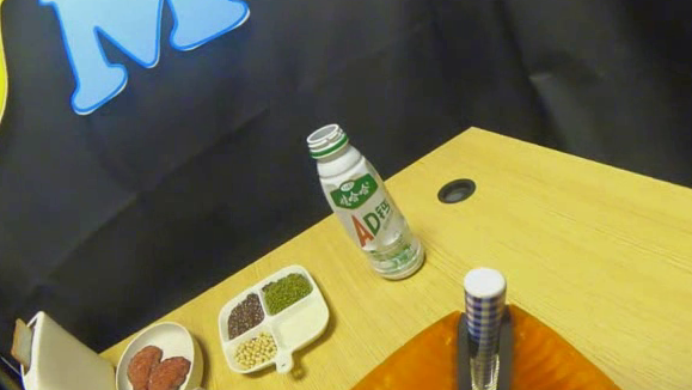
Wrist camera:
Query: Give the pixel coordinates of the worktop.
Result: column 671, row 276
Query: Along the viewing direction, how far away is pixel column 487, row 104?
Result: Close to 83 centimeters.
